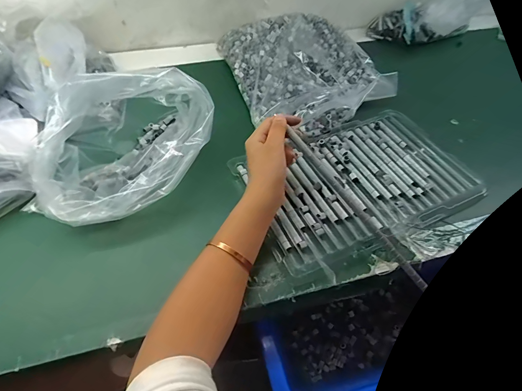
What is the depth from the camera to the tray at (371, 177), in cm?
44.8
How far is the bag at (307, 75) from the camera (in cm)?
56.1
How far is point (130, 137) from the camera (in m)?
0.33
